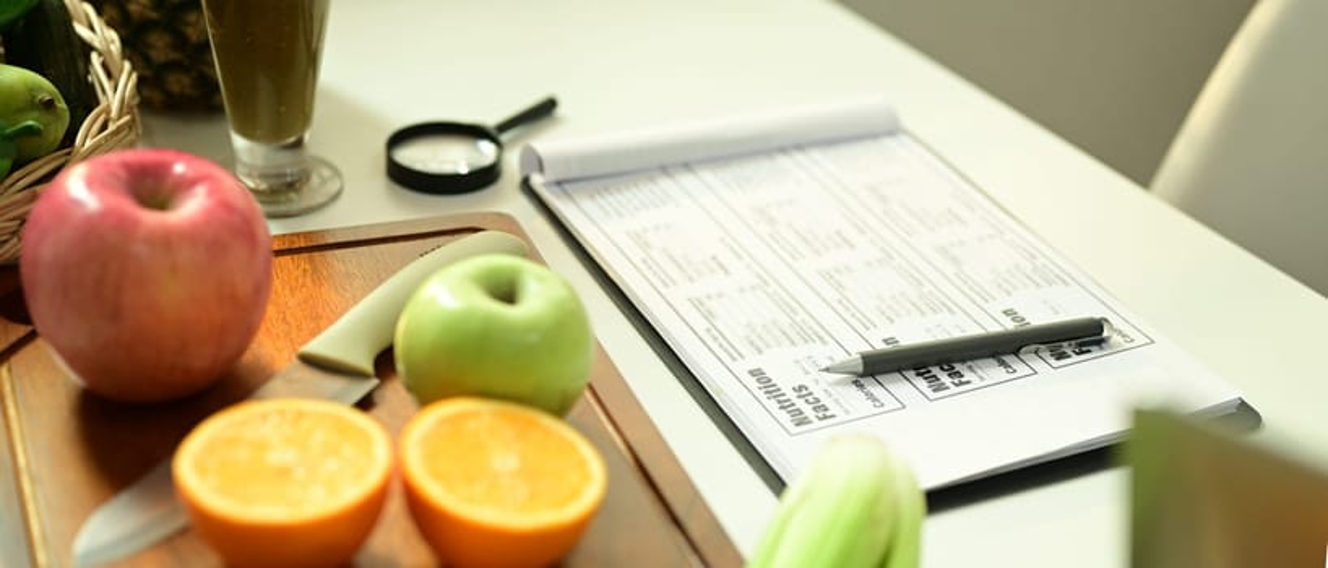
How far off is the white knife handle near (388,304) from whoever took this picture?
87.1 centimeters

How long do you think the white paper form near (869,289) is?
33.2 centimeters

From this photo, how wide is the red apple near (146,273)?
9.5 centimeters

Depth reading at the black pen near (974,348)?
93.0 centimeters

